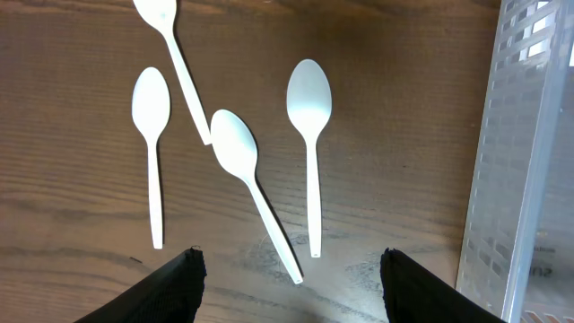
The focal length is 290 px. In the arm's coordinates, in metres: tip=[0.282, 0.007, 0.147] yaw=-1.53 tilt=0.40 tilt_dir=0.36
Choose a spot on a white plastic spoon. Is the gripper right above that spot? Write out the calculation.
White plastic spoon: at (150, 99)
Going straight down, the gripper lands at: (312, 186)
Offset right in the image: about -0.148 m
Offset up in the image: about 0.076 m
Image right, in the arm's axes = (cos(yaw), sin(yaw)) = (cos(-1.53), sin(-1.53)) = (0.041, -0.999)
Image up, in the arm's axes = (-sin(yaw), cos(yaw)) = (0.999, 0.041)
Move = offset right * image right + offset up * image up = -0.148 * (0.041, -0.999) + 0.076 * (0.999, 0.041) = (0.070, 0.151) m
Target = tip + move = (0.282, 0.007) + (0.070, 0.151) = (0.352, 0.158) m
Length of the move = sqrt(0.070^2 + 0.151^2) = 0.166 m
Lined up (within 0.02 m)? 0.166 >= 0.02, so no
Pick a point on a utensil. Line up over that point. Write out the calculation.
Utensil: at (308, 89)
Going straight down, the gripper lands at: (312, 186)
Offset right in the image: about -0.005 m
Offset up in the image: about 0.082 m
Image right, in the arm's axes = (cos(yaw), sin(yaw)) = (cos(-1.53), sin(-1.53)) = (0.041, -0.999)
Image up, in the arm's axes = (-sin(yaw), cos(yaw)) = (0.999, 0.041)
Move = offset right * image right + offset up * image up = -0.005 * (0.041, -0.999) + 0.082 * (0.999, 0.041) = (0.082, 0.008) m
Target = tip + move = (0.282, 0.007) + (0.082, 0.008) = (0.364, 0.015) m
Length of the move = sqrt(0.082^2 + 0.008^2) = 0.082 m
Lined up to begin with (within 0.02 m)? 0.082 >= 0.02, so no
